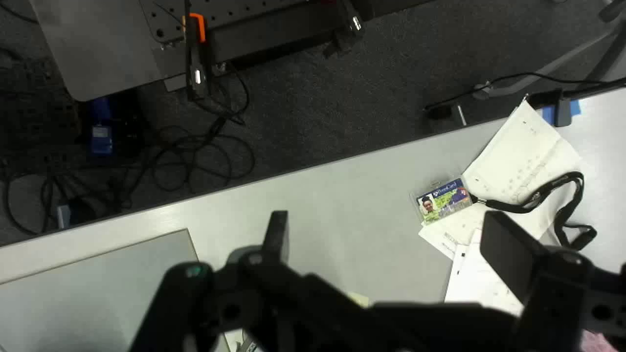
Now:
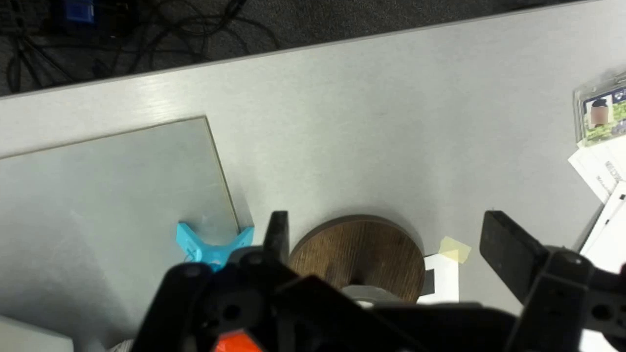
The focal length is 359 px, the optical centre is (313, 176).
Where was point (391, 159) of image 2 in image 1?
[303, 244]
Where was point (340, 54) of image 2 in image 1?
[262, 188]
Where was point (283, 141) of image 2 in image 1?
[234, 239]
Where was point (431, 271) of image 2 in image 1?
hidden
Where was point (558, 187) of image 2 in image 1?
[417, 251]
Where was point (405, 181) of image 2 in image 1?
[315, 256]
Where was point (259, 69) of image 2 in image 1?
[216, 201]
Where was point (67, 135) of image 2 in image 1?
[106, 247]
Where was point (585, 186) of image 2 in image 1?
[436, 250]
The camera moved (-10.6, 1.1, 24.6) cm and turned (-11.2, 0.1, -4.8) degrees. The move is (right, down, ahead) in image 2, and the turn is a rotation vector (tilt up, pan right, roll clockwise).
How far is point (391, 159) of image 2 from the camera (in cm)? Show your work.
Same point in image 1: (303, 244)
Lens distortion: small
Corrected for the turn = (303, 244) rotated by (11.2, -0.1, 4.8) degrees = (300, 172)
Shift in x = 300 − 391 = -91 px
Pixels from centre = 300 − 313 = -13 px
Depth = (focal length × move right − pixels from centre × move ahead) / shift = (359 × (-10.6) − (-13) × 24.6) / (-91) = (-3805.4 − (-319.8)) / (-91) = -3485.6 / (-91) = 38.3 cm
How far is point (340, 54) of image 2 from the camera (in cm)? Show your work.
Same point in image 1: (262, 188)
Lens distortion: small
Corrected for the turn = (262, 188) rotated by (11.2, -0.1, 4.8) degrees = (263, 113)
Shift in x = 263 − 340 = -77 px
Pixels from centre = 263 − 313 = -50 px
Depth = (focal length × move right − pixels from centre × move ahead) / shift = (359 × (-10.6) − (-50) × 24.6) / (-77) = (-3805.4 − (-1230)) / (-77) = -2575.4 / (-77) = 33.4 cm
